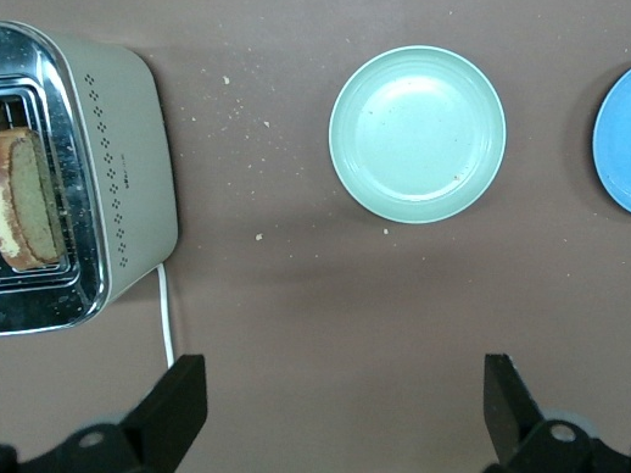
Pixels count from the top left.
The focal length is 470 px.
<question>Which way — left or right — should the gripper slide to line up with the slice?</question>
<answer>left</answer>
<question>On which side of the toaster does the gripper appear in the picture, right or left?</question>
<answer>right</answer>
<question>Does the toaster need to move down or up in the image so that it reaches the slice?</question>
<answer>down</answer>
